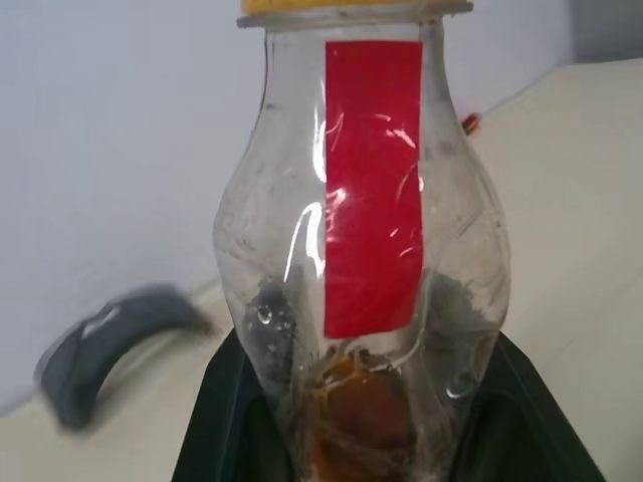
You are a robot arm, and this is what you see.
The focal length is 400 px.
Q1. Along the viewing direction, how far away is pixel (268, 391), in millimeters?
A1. 66 mm

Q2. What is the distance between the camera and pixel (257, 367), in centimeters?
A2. 6.8 cm

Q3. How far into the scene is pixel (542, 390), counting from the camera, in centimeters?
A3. 6.4 cm

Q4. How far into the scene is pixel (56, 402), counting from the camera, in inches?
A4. 16.0 in

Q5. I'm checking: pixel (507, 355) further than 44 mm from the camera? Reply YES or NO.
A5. YES

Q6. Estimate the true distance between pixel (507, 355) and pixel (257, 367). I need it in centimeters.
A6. 4.3 cm

